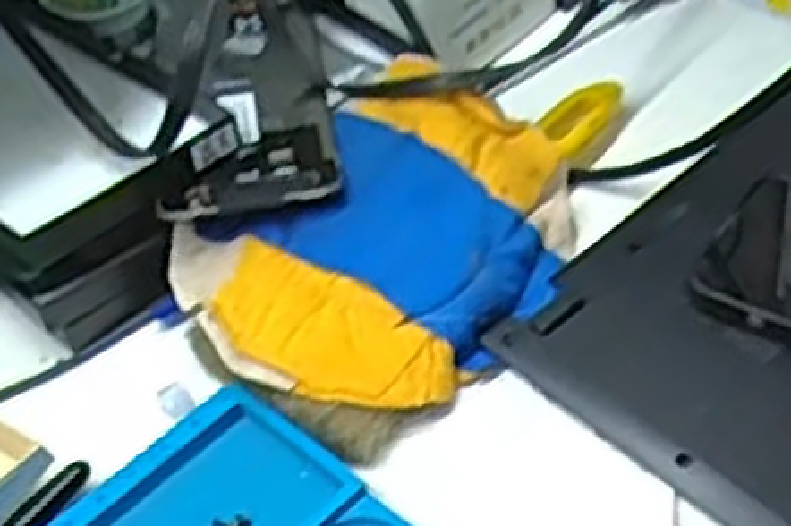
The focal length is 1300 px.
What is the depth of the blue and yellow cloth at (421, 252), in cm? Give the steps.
Endpoints: (216, 373), (619, 85)
Real size ~ 20.8 cm
Size in the image = sqrt((619 - 216)**2 + (373 - 85)**2) = 495 px
Depth = focal length * real size / size in the image = 1300 * 20.8 / 495 = 54.6 cm
